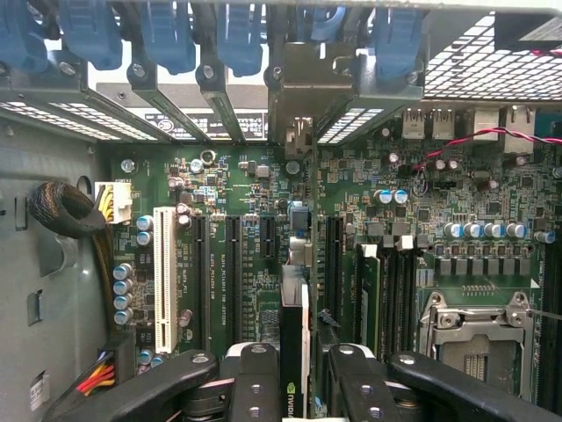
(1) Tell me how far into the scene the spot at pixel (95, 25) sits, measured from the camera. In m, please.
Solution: 0.086 m.
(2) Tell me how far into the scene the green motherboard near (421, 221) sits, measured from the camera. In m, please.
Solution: 0.217 m.
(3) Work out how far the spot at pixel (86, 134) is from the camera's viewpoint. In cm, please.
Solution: 17.4 cm.
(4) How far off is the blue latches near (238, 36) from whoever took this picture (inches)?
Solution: 3.5 in.
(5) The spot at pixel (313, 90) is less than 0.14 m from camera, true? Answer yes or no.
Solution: Yes.
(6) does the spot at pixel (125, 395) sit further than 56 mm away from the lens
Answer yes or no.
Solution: Yes.
